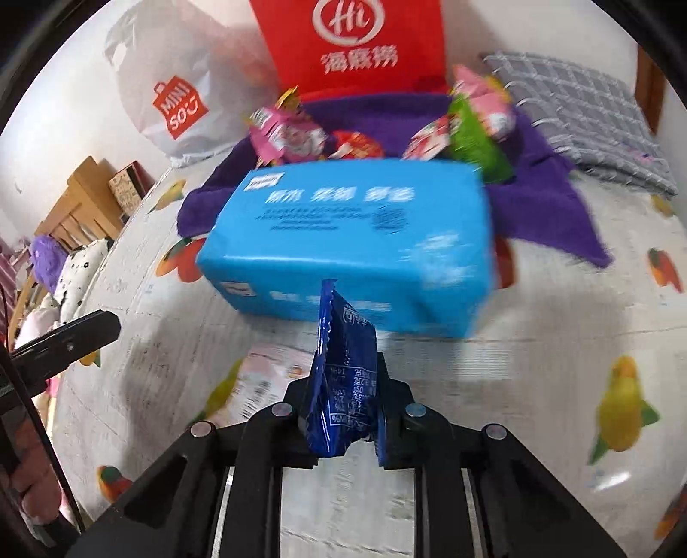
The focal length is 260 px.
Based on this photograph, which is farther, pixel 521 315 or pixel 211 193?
pixel 211 193

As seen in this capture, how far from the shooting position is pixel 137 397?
5.84 inches

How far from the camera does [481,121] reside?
0.163 m

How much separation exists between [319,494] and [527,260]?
19.1 centimetres

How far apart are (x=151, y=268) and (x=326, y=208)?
0.229m

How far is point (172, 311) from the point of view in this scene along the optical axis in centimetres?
18.8

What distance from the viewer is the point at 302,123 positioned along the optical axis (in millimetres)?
200

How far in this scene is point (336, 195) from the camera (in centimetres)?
12.5

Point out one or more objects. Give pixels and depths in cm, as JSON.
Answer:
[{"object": "pale pink packet", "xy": [262, 378], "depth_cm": 13.5}, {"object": "blue tissue pack", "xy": [352, 232], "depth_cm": 11.1}, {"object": "dark blue snack packet", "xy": [344, 344], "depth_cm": 9.0}]

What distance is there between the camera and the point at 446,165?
128mm

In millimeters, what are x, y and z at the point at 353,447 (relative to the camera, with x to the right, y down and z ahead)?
(2, 78, 116)

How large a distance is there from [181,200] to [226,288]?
243 millimetres

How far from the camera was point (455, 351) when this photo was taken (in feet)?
0.437

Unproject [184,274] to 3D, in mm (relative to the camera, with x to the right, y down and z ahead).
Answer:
(-150, -16, 207)

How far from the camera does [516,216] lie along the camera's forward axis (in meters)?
0.149

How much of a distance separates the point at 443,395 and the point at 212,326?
158 millimetres

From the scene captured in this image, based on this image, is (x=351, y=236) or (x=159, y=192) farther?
(x=159, y=192)

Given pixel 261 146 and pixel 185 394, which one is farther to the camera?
pixel 261 146
